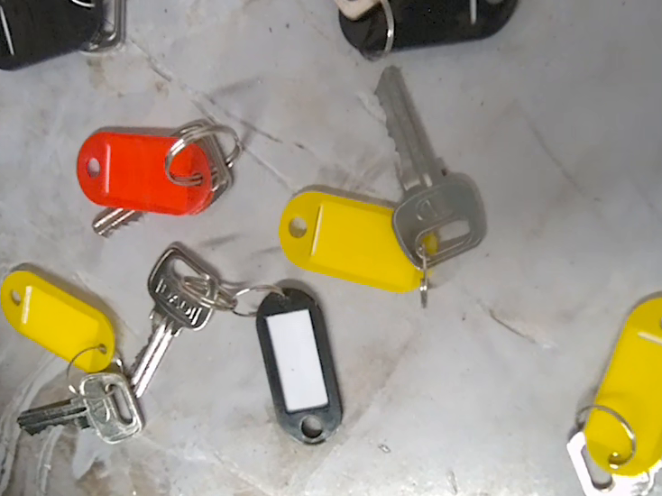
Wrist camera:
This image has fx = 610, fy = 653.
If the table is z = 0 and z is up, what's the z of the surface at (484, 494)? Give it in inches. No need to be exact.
Roughly 0in

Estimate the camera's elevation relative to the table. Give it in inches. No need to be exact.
Roughly 7in

